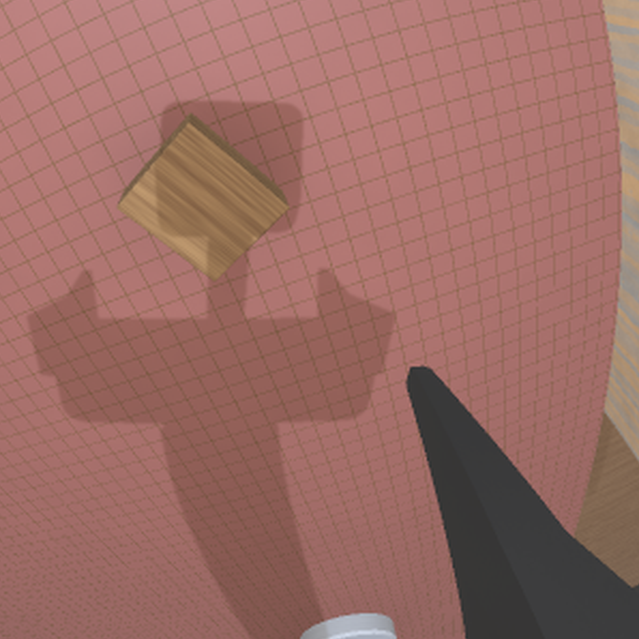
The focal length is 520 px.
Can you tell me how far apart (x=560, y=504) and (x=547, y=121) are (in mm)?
299

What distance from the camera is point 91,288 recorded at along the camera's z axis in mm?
205

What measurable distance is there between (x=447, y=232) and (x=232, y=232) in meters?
0.10

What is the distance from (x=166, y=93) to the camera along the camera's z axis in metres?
0.17

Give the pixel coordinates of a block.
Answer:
(202, 198)

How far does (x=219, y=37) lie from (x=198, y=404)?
16.8 cm

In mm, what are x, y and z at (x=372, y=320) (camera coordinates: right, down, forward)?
(24, 0, 241)

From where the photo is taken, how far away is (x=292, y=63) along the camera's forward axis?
17.3 centimetres

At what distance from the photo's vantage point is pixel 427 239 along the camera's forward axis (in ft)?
0.73

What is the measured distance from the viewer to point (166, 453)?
0.872ft

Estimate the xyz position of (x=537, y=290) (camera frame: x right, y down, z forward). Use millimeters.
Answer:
(110, -15, 249)

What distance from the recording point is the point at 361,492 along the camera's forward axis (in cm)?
31.1

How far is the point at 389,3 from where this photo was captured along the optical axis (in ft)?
0.55

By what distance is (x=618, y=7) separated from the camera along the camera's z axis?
0.50m
